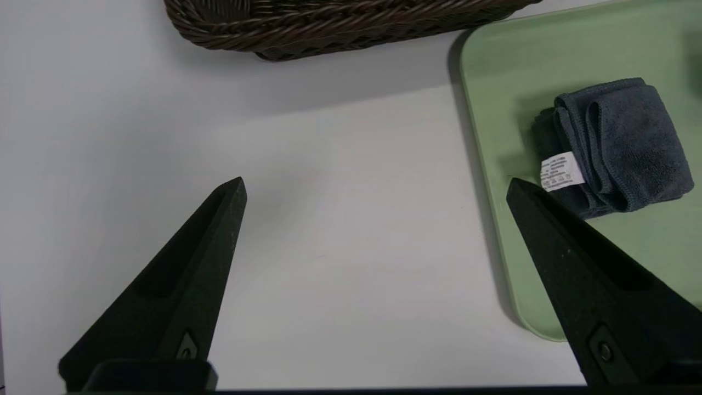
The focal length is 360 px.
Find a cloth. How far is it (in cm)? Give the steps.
Pixel: (617, 145)
Edges: (540, 167), (675, 131)
Apparent span = √((675 − 540)² + (167 − 131)²) = 140 px
Physical span ≈ 10.1 cm
Depth = focal length × physical span ÷ apparent span = 360 × 10.1 ÷ 140 = 26.0 cm
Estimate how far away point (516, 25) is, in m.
0.307
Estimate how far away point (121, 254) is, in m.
0.304
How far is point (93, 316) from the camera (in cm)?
29.8
